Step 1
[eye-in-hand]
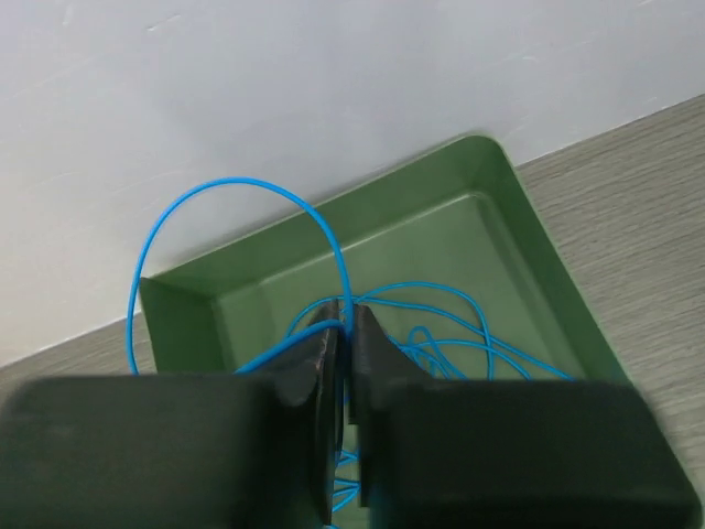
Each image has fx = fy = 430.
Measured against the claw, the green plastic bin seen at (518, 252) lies right.
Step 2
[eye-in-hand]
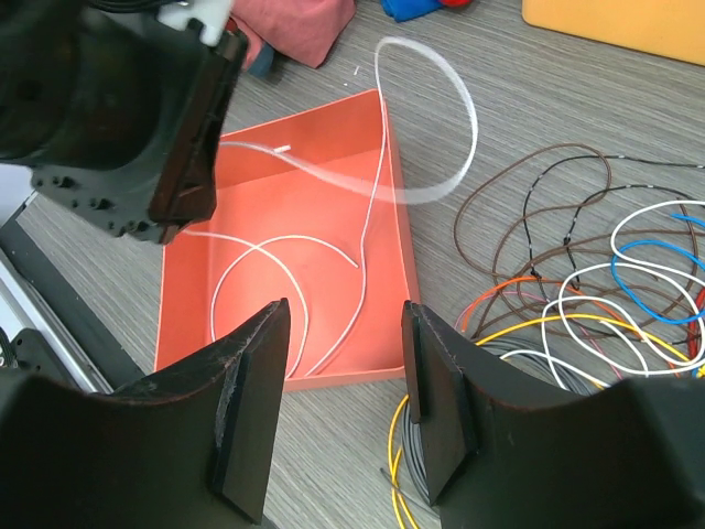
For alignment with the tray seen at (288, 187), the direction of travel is left.
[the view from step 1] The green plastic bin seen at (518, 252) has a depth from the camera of 24.1cm.
